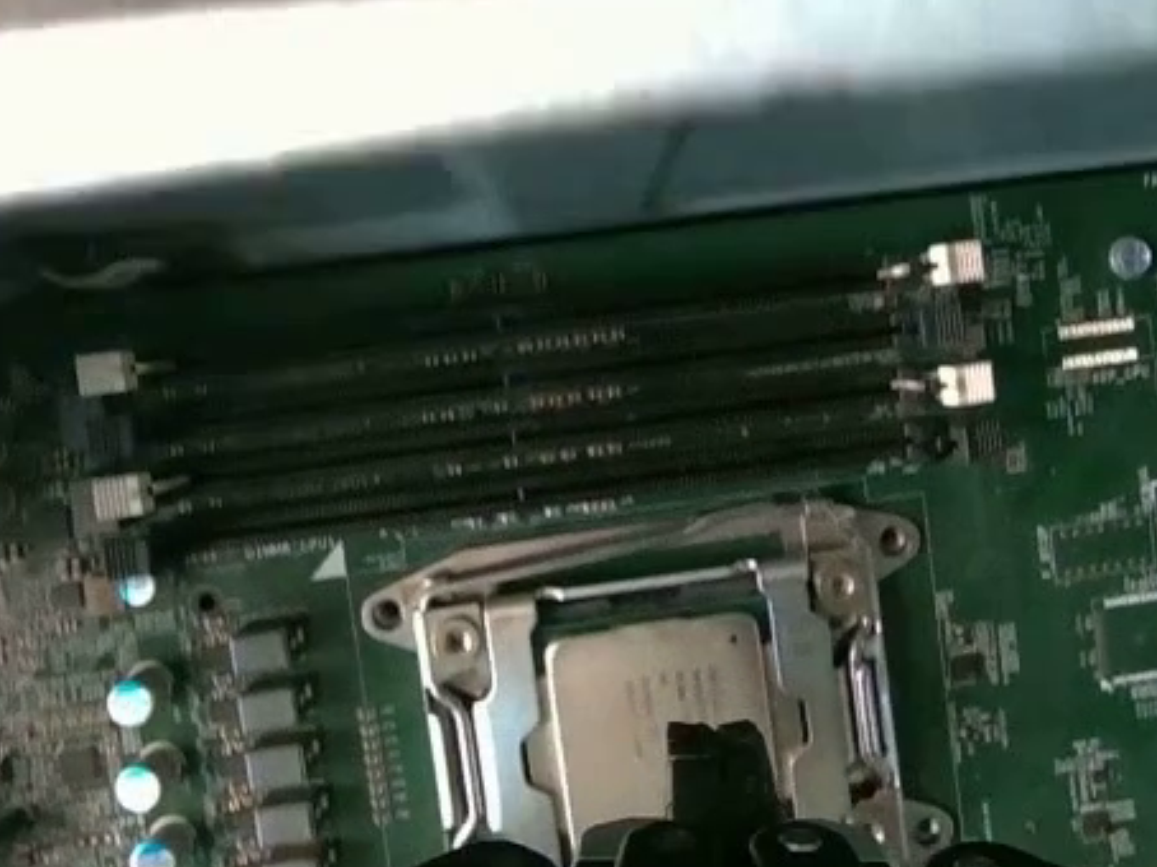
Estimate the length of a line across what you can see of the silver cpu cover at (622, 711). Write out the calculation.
True span ≈ 8.2 cm
Endpoints: (431, 731), (887, 684)
Apparent span = √((887 − 431)² + (731 − 684)²) = 458 px
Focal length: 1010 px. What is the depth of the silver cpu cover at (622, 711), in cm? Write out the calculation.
Depth = focal length × true span / apparent span = 1010 × 8.2 / 458 = 18.1 cm
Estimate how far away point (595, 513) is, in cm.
18.4
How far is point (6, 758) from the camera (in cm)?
18.0
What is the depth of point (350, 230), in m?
0.177
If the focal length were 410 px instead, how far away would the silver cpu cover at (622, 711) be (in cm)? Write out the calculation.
Depth = focal length × true span / apparent span = 410 × 8.2 / 458 = 7.3 cm
